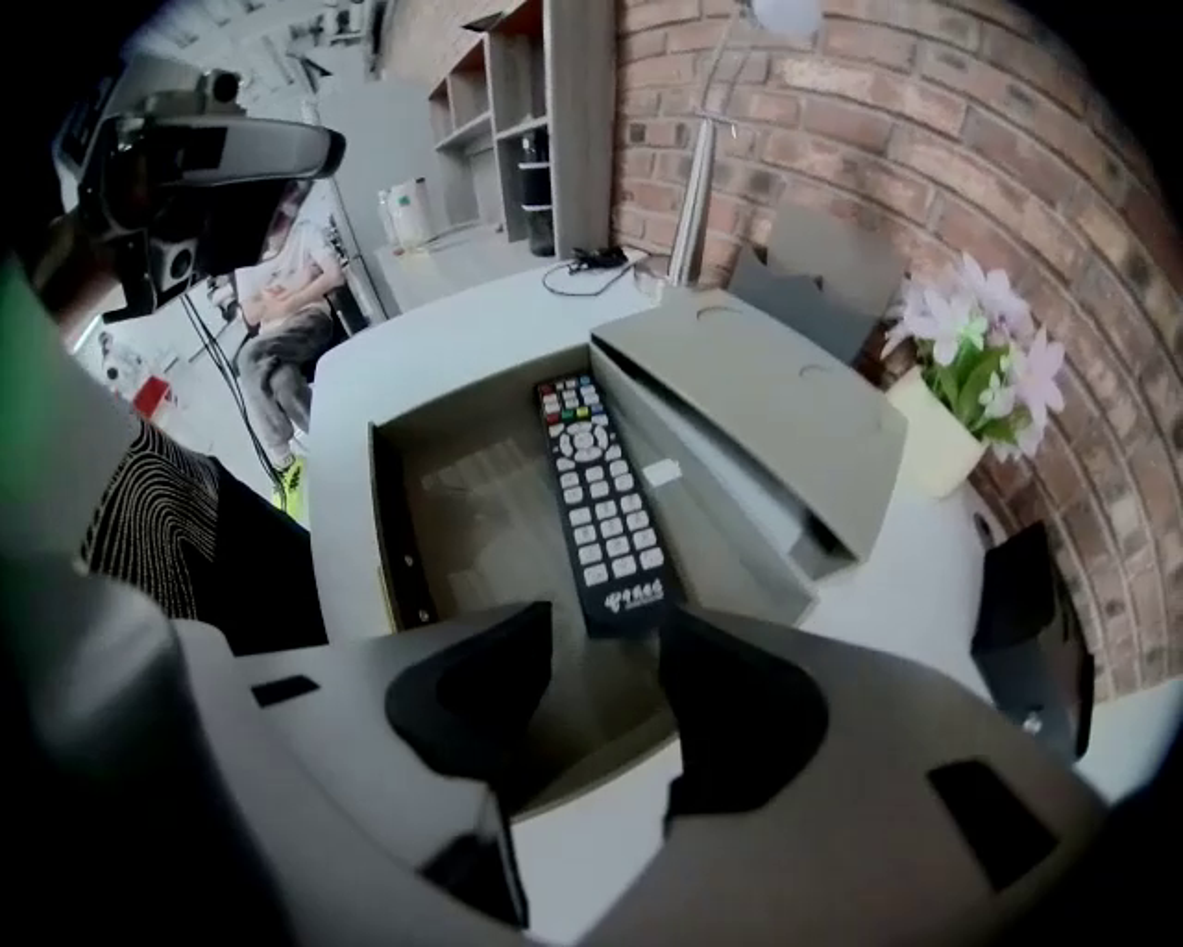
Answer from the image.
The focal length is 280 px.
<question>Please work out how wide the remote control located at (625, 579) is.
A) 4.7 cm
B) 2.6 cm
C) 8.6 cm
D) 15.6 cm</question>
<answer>A</answer>
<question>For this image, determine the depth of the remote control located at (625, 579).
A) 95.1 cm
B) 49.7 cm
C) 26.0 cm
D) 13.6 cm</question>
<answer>D</answer>
